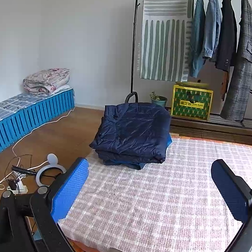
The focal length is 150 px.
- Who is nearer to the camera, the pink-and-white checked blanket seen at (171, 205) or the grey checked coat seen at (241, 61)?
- the pink-and-white checked blanket
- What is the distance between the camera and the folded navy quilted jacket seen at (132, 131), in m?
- 0.549 metres
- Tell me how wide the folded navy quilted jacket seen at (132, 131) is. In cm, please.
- 26.4 centimetres
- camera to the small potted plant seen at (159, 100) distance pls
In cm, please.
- 130.9 centimetres
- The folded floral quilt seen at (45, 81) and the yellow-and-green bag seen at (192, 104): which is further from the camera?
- the folded floral quilt
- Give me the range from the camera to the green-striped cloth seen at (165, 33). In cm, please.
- 108.9 centimetres
